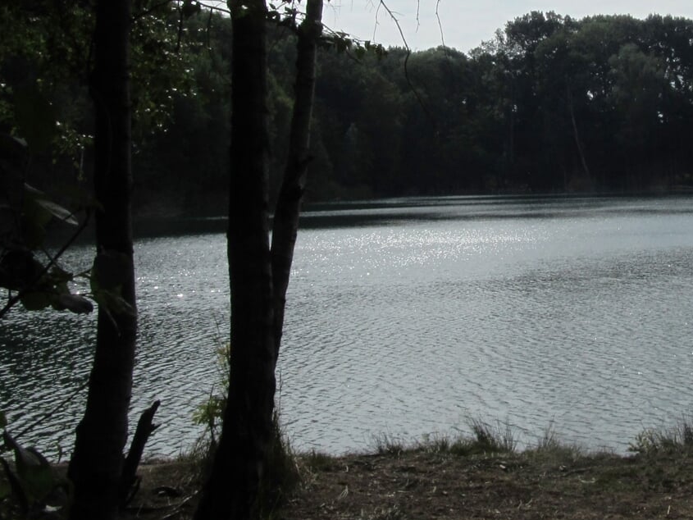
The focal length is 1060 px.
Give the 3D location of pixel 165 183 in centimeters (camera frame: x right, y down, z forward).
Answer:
(-1050, -457, 6477)

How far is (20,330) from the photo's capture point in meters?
20.5

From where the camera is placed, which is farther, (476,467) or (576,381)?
(576,381)

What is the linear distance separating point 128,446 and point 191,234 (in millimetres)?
35546

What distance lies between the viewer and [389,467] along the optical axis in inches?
326

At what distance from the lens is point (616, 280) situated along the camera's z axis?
25684mm

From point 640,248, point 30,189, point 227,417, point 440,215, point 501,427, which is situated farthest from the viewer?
point 440,215

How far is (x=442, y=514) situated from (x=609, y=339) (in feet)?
38.1

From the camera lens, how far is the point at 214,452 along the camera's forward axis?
24.0ft

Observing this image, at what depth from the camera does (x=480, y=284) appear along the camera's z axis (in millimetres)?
26477

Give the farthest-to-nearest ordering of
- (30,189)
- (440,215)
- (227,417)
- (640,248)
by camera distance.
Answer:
(440,215)
(640,248)
(227,417)
(30,189)

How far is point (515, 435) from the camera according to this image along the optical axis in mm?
11882

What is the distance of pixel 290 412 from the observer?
45.7 feet

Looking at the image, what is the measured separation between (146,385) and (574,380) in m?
6.03

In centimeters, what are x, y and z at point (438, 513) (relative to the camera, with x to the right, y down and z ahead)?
(59, 159, 671)

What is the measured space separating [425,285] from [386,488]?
19335 mm

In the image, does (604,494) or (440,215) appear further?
(440,215)

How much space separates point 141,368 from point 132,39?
12.1 metres

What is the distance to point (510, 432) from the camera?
11874mm

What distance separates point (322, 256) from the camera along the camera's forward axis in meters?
35.3

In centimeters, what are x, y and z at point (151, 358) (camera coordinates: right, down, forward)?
(-305, 157, 1767)

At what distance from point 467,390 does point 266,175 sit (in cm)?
1007
